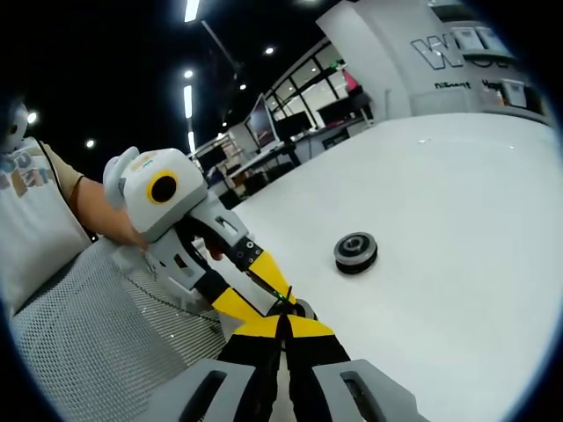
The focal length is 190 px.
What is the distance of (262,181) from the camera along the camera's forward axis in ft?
10.34

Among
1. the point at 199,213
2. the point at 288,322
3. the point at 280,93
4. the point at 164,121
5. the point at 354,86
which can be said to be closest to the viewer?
the point at 288,322

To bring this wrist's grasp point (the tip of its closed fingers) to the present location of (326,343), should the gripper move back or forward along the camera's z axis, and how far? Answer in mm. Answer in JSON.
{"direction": "back", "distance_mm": 58}

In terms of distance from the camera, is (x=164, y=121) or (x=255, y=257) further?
(x=164, y=121)

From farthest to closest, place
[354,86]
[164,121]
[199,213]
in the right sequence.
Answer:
[164,121] > [354,86] > [199,213]

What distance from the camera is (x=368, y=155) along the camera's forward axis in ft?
1.46

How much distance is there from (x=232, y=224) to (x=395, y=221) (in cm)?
17.8

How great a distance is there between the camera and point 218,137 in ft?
14.22

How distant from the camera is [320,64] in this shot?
2.42 m

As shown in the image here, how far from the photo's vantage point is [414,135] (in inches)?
16.67

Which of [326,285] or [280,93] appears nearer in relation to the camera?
[326,285]

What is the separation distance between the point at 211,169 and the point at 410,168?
3.67 meters

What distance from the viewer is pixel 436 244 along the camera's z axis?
0.430ft

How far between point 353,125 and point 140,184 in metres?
2.33

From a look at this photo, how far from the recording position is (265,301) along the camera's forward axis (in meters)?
0.19

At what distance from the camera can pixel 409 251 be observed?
0.15 meters

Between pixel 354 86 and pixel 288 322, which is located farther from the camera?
pixel 354 86

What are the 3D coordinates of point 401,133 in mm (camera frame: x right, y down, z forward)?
(421, -320, 510)

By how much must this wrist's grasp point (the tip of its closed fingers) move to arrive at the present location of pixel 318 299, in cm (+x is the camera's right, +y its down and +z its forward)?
(2.8, 0.8, 3.2)

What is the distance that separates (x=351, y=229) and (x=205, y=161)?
3.61m

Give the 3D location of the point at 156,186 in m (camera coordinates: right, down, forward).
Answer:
(-0.097, -0.027, 0.115)

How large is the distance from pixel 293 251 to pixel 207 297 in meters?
0.14

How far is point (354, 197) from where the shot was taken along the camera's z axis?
285mm

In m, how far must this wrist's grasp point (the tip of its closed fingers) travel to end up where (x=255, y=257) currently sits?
0.05

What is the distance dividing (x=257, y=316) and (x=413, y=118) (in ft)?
3.58

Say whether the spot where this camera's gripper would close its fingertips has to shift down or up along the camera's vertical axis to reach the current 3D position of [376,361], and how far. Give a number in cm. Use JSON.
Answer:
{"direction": "down", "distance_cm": 2.9}

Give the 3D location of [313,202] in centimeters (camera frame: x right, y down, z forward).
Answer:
(5.6, -3.7, 34.2)
